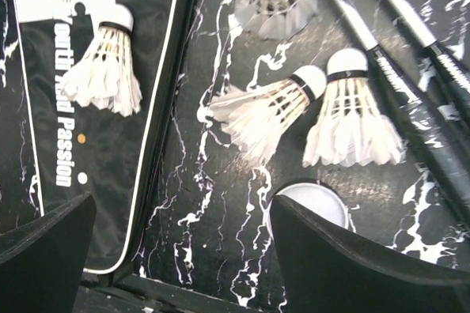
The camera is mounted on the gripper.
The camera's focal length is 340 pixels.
Q1. Taking horizontal pixel position as a number rising toward the right, does the white shuttlecock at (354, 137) score lower than the long black tube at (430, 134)?
1: no 2: yes
A1. 2

Q2. A person stands across from the camera looking straight at it. To that person, is the white shuttlecock on the right or left side of the long black tube?
1: right 2: left
A2. 1

